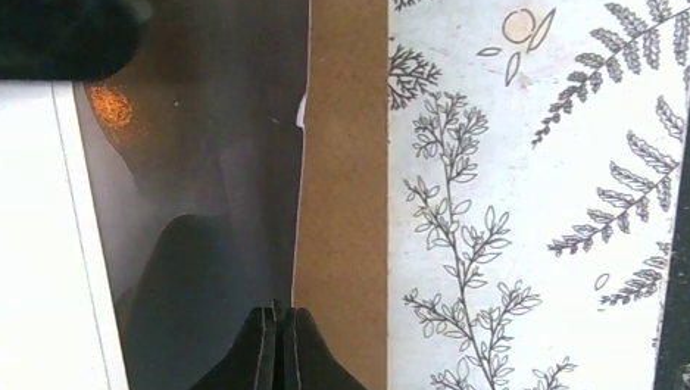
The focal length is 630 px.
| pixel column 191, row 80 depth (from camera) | 17 cm. |
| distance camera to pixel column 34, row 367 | 20 cm. |
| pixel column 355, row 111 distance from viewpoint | 16 cm. |
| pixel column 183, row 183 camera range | 17 cm. |
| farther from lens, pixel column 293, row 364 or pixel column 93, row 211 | Pixel column 93, row 211. |
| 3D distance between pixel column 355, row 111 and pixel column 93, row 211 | 8 cm. |
